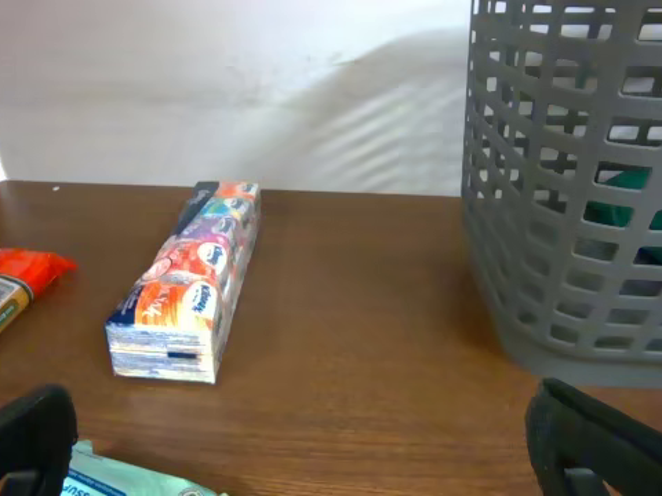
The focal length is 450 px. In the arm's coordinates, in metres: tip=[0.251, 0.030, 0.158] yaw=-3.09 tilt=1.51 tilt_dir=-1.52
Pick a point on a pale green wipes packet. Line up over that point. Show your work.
Pale green wipes packet: at (104, 476)
Going straight down, the gripper lands: below the picture
Offset right in the picture ~ -0.108 m
Offset up in the picture ~ 0.075 m
Picture right, in the arm's axes = (cos(yaw), sin(yaw)) = (cos(-3.09), sin(-3.09)) = (-0.999, -0.052)
Picture up, in the arm's axes = (-sin(yaw), cos(yaw)) = (0.052, -0.999)
Move = offset right * picture right + offset up * picture up = -0.108 * (-0.999, -0.052) + 0.075 * (0.052, -0.999) = (0.112, -0.069) m
Goal = tip + move = (0.251, 0.030) + (0.112, -0.069) = (0.363, -0.039) m
Distance to move = sqrt(0.112**2 + (-0.069)**2) = 0.132 m
Lined up already (within 0.02 m)? 0.132 >= 0.02, so no
